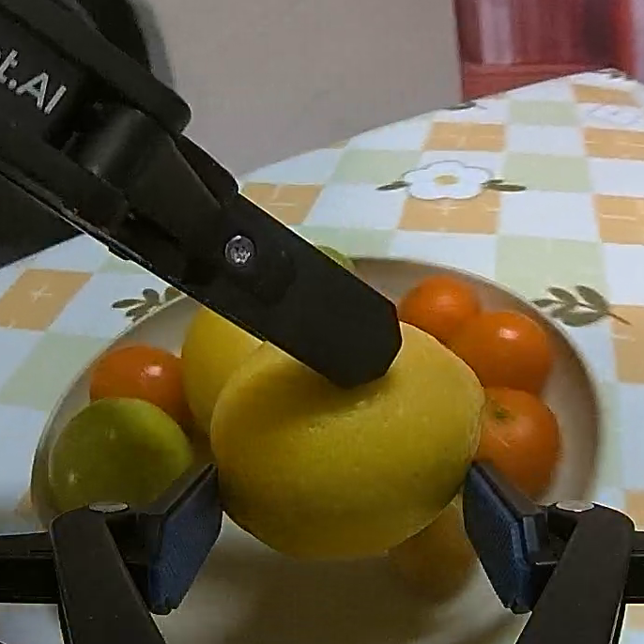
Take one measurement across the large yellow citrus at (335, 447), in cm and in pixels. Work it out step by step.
Actual span ≈ 5.1 cm
Edges: (217, 464), (478, 427)
Span in pixels = √((478 - 217)² + (464 - 427)²) = 264 px
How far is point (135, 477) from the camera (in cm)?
19.9
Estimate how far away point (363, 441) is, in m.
0.12
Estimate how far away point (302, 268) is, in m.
0.12
